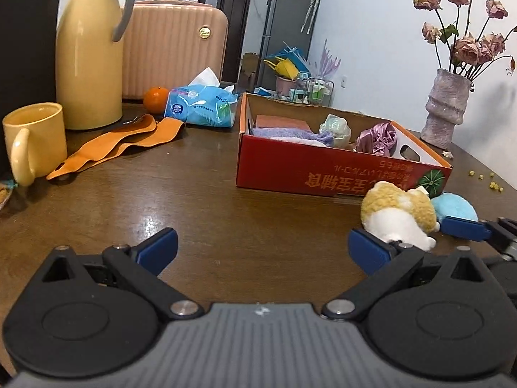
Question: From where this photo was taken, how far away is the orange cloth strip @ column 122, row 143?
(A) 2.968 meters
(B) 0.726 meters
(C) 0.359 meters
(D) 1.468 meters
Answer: C

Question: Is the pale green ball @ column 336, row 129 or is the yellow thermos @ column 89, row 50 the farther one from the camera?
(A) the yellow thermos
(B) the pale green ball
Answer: B

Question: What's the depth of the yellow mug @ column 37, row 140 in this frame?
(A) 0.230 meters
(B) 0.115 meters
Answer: A

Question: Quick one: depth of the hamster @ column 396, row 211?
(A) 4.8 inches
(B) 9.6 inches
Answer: B

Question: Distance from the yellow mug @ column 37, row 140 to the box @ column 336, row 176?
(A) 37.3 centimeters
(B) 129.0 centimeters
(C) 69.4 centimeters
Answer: A

